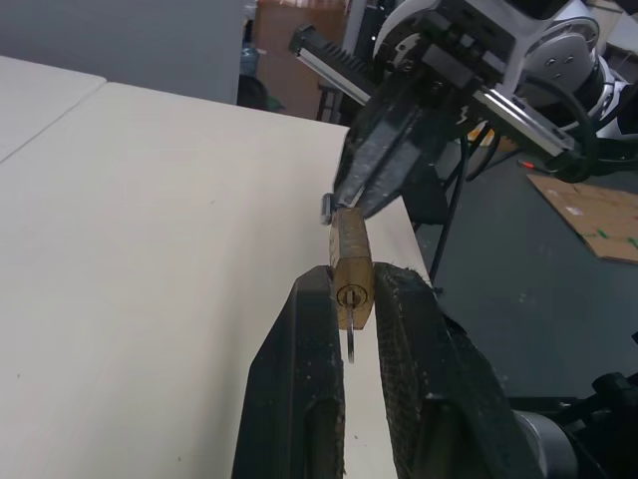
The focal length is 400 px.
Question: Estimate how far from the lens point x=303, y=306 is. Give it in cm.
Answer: 7.6 centimetres.

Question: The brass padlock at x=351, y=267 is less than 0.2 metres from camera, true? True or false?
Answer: True.

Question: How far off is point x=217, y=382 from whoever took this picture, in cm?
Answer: 22.4 centimetres.

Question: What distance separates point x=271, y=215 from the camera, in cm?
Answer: 36.2 centimetres.

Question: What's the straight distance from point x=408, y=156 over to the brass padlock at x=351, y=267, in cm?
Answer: 5.6 centimetres.

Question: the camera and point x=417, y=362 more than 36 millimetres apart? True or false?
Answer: True.

